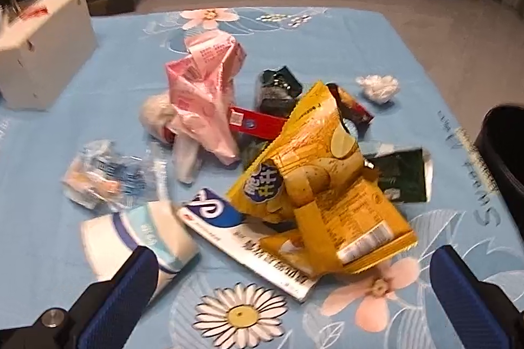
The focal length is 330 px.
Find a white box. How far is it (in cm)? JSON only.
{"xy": [33, 60], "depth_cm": 34.3}
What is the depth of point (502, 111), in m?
0.452
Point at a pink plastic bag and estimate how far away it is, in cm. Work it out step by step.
Position in the image: (202, 77)
Edges: (169, 93), (233, 97)
Span in the image = √((233 - 169)² + (97 - 93)²) = 64 px
Physical span ≈ 6.4 cm
Distance = focal length × physical span / span in the image = 330 × 6.4 / 64 = 33.0 cm
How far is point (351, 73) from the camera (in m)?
0.472
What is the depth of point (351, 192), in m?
0.237
